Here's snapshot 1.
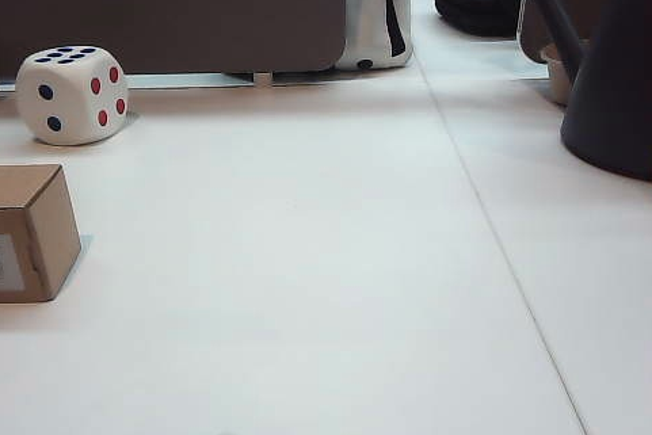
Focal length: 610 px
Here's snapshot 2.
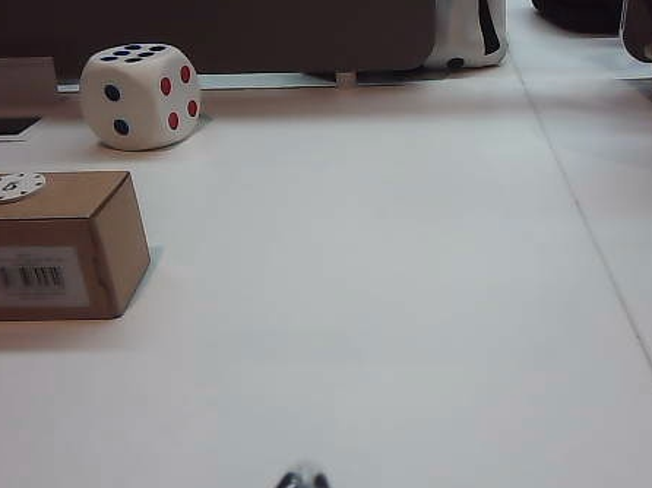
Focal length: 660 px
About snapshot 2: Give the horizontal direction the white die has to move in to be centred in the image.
Right.
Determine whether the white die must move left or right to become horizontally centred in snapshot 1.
Right.
